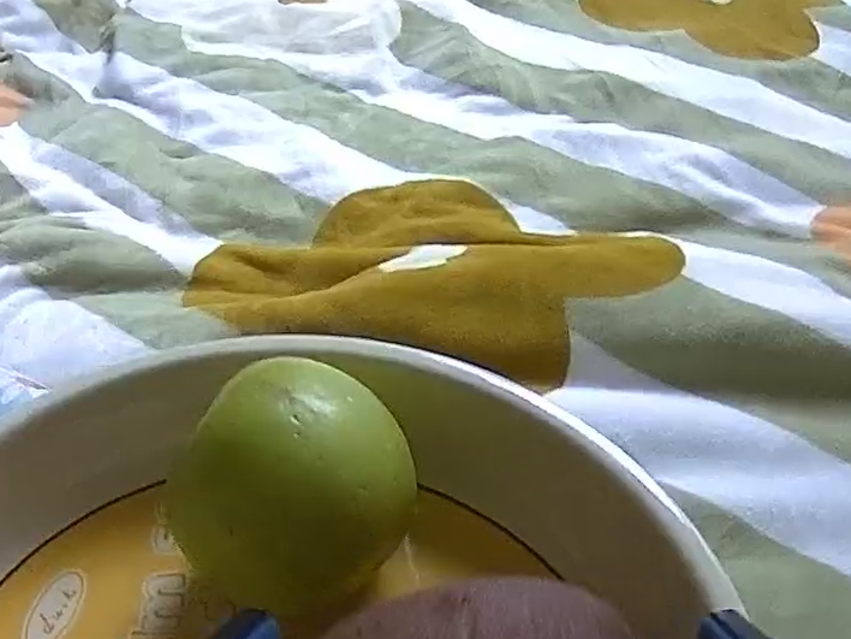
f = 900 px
To push the green apple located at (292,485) aside, should the gripper travel along the left or right part of the frame? left
Bucketing x into two bins where bin 0 is the left half, which does the green apple fall in, column 0 or column 1? column 0
